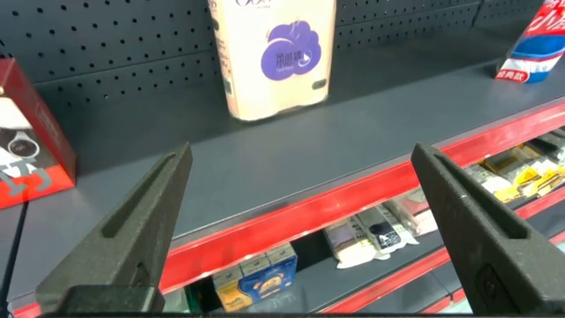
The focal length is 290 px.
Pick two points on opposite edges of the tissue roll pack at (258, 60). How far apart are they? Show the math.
True size: about 15.1 cm
Edge pixels: (220, 60), (330, 60)
Apparent size = 330 - 220 = 110 px
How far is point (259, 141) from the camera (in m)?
0.379
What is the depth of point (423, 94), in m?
0.453
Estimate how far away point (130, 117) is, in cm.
42.5
